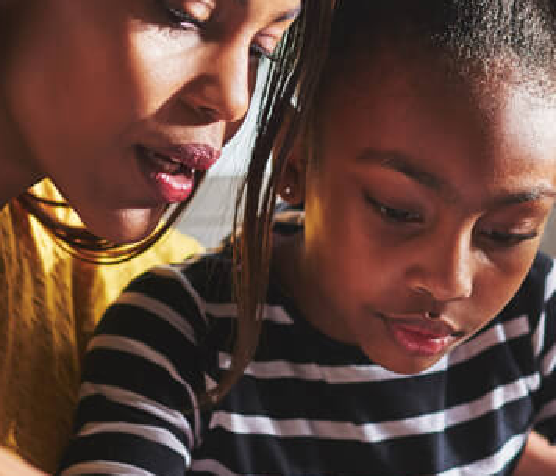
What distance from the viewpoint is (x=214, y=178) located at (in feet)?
4.92

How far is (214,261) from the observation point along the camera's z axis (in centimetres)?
104

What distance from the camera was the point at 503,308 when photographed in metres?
1.00

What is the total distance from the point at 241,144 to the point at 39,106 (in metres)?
0.30

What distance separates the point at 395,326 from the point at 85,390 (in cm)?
20

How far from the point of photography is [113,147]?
81 centimetres

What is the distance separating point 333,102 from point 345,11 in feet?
0.20

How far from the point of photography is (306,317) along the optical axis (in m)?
1.03

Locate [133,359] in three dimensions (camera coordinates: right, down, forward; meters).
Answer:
(-0.09, 0.07, 0.94)

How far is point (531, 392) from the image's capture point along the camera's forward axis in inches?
42.1

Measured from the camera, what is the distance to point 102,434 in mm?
895

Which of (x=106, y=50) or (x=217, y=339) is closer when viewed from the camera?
(x=106, y=50)

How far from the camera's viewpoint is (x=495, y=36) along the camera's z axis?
945 mm

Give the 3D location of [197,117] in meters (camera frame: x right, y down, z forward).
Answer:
(-0.04, -0.06, 0.82)

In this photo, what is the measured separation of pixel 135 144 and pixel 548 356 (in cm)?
39

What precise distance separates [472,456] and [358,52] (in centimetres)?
29

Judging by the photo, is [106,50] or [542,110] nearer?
[106,50]

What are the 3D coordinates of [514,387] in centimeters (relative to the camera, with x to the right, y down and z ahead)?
(16, 10, 106)

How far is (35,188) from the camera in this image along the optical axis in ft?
3.46

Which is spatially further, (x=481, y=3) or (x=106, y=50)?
(x=481, y=3)

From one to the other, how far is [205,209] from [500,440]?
20.2 inches
